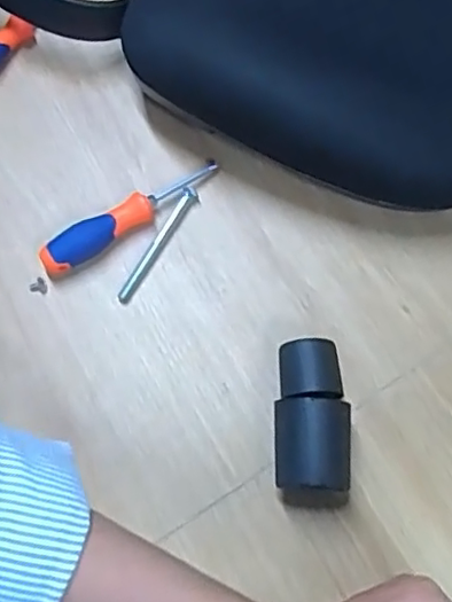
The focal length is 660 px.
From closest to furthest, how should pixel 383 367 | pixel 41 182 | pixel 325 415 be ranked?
pixel 325 415, pixel 383 367, pixel 41 182

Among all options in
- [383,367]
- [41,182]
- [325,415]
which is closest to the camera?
[325,415]

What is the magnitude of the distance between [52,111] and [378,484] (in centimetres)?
46.6

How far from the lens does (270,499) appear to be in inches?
21.81

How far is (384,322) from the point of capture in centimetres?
59.6

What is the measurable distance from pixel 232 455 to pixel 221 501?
0.112 feet

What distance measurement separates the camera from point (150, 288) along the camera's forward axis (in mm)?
610

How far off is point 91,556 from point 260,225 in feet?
1.160

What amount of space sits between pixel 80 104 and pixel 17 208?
0.418ft

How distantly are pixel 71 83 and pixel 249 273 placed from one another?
0.285m

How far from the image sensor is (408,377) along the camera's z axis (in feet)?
1.912

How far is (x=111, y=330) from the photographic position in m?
0.600

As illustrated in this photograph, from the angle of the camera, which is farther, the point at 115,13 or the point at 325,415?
the point at 115,13

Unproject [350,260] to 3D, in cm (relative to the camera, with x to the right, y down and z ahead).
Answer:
(11.4, -3.8, 61.2)

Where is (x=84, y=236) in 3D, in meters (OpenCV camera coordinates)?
(-0.127, -0.059, 0.595)

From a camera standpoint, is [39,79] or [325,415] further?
[39,79]

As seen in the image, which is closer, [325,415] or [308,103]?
[325,415]

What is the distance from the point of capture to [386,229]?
616 millimetres

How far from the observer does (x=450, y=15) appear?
579 mm

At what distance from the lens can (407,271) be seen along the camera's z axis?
1.994ft

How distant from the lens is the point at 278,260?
61.6cm

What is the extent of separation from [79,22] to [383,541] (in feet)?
1.751

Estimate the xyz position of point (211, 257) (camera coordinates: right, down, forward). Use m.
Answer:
(-0.013, -0.042, 0.617)
